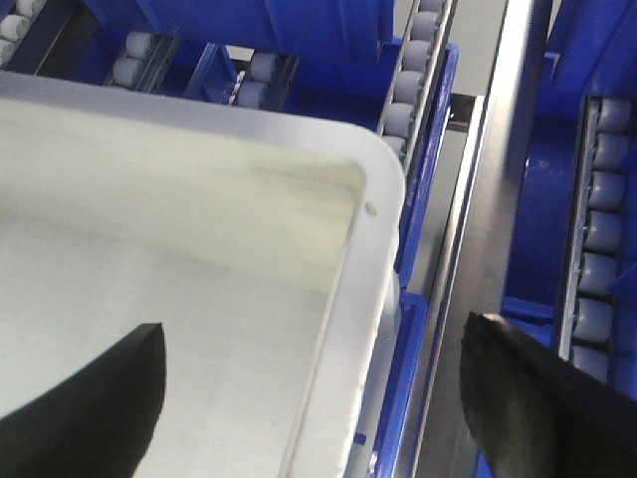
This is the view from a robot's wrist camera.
<question>Tell me how much more distant point (417, 118) is than the bin at (149, 198).
a. 33 centimetres
b. 18 centimetres</question>
<answer>b</answer>
<question>Is point (208, 438) at a shallower depth than point (434, 54)?
a. Yes
b. No</question>
<answer>a</answer>
<question>For this image, determine the depth of point (141, 360).
a. 5 centimetres
b. 21 centimetres
c. 2 centimetres
d. 10 centimetres</question>
<answer>d</answer>
<question>closer one? point (593, 185) / point (91, 434)
a. point (593, 185)
b. point (91, 434)</question>
<answer>b</answer>
<question>Work out how far point (266, 315) is from the camera's viewpoint.
a. 153 centimetres
b. 77 centimetres
c. 38 centimetres
d. 19 centimetres</question>
<answer>c</answer>
